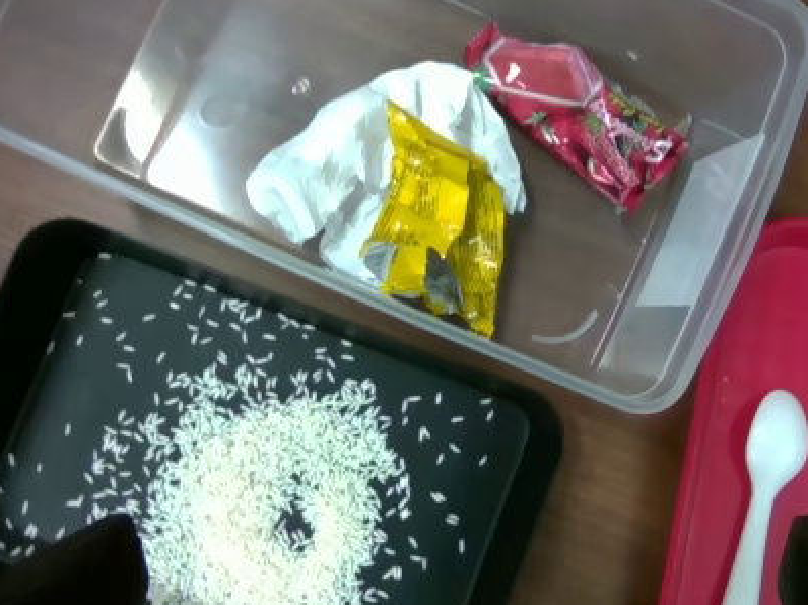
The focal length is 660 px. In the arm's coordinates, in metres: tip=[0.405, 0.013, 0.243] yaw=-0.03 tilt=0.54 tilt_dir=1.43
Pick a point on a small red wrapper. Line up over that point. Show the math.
Small red wrapper: at (591, 124)
Spot straight below the gripper: (434, 417)
Gap right in the image ≈ 0.077 m
Gap up in the image ≈ 0.149 m
Image right, in the arm's axes = (cos(yaw), sin(yaw)) = (cos(-0.03), sin(-0.03)) = (1.000, -0.030)
Image up, in the arm's axes = (-sin(yaw), cos(yaw)) = (0.030, 1.000)
Move = gap right × image right + gap up × image up = 0.077 × (1.000, -0.030) + 0.149 × (0.030, 1.000) = (0.081, 0.147) m
New position = tip + move = (0.405, 0.013) + (0.081, 0.147) = (0.486, 0.160) m
Length of the move = √(0.081² + 0.147²) = 0.168 m
Lined up already (within 0.02 m)? 0.168 ≥ 0.02, so no
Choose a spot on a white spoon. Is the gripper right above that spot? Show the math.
White spoon: at (780, 429)
Spot straight below the gripper: (434, 417)
Gap right in the image ≈ 0.183 m
Gap up in the image ≈ -0.005 m
Image right, in the arm's axes = (cos(yaw), sin(yaw)) = (cos(-0.03), sin(-0.03)) = (1.000, -0.030)
Image up, in the arm's axes = (-sin(yaw), cos(yaw)) = (0.030, 1.000)
Move = gap right × image right + gap up × image up = 0.183 × (1.000, -0.030) + (-0.005) × (0.030, 1.000) = (0.183, -0.010) m
New position = tip + move = (0.405, 0.013) + (0.183, -0.010) = (0.588, 0.003) m
Length of the move = √(0.183² + (-0.010)²) = 0.183 m
Lined up (within 0.02 m)? 0.183 ≥ 0.02, so no
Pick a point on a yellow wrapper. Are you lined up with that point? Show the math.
Yellow wrapper: at (433, 250)
Spot straight below the gripper: (434, 417)
Gap right in the image ≈ -0.002 m
Gap up in the image ≈ 0.081 m
Image right, in the arm's axes = (cos(yaw), sin(yaw)) = (cos(-0.03), sin(-0.03)) = (1.000, -0.030)
Image up, in the arm's axes = (-sin(yaw), cos(yaw)) = (0.030, 1.000)
Move = gap right × image right + gap up × image up = -0.002 × (1.000, -0.030) + 0.081 × (0.030, 1.000) = (0.000, 0.081) m
New position = tip + move = (0.405, 0.013) + (0.000, 0.081) = (0.405, 0.094) m
Length of the move = √(0.000² + 0.081²) = 0.081 m
Lined up (within 0.02 m)? 0.081 ≥ 0.02, so no
